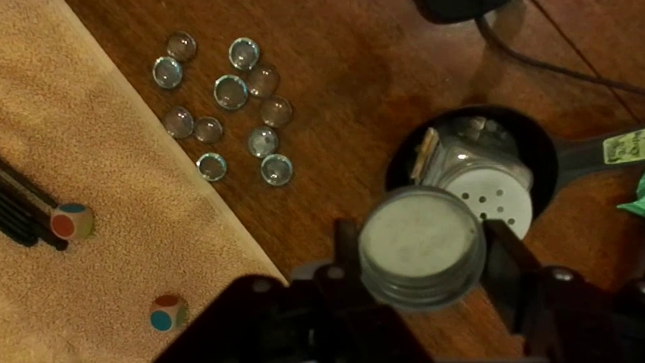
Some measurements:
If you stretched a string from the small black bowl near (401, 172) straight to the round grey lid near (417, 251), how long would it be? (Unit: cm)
12.3 cm
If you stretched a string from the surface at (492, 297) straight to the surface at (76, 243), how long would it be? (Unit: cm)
30.4 cm
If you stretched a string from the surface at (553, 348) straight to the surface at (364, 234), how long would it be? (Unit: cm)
8.4 cm
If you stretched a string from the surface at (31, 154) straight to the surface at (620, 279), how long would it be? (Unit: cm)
40.0 cm
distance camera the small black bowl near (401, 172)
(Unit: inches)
11.2 in
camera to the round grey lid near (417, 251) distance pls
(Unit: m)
0.166 m
